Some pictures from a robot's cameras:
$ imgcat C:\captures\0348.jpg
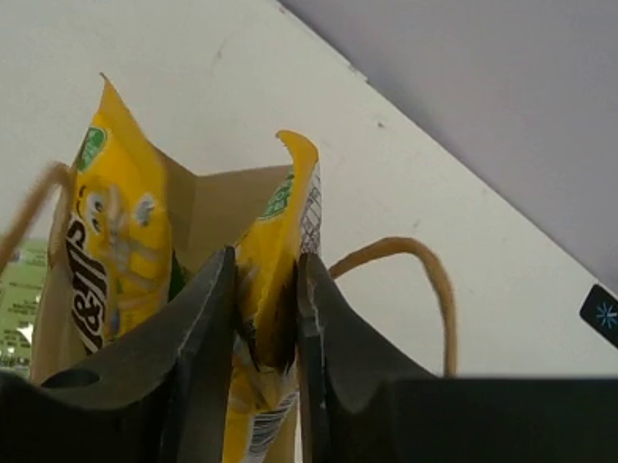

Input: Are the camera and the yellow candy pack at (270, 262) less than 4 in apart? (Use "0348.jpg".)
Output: No
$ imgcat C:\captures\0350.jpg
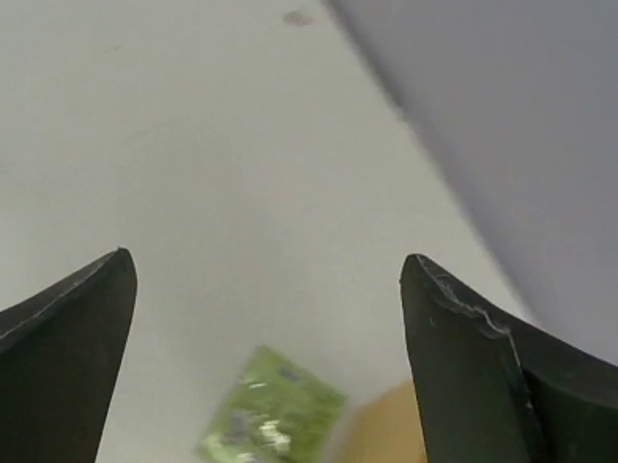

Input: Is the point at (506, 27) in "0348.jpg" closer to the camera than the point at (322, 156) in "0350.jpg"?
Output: Yes
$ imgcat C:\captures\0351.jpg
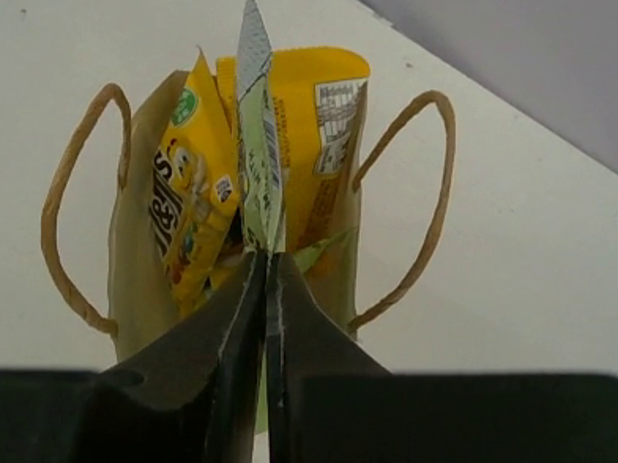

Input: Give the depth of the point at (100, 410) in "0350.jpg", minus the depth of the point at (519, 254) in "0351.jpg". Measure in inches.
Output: -13.9
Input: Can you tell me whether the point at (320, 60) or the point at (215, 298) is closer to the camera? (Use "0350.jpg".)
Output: point at (215, 298)
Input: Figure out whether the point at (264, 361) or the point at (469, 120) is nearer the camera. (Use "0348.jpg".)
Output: point at (264, 361)
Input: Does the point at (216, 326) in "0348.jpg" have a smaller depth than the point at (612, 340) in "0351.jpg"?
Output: Yes
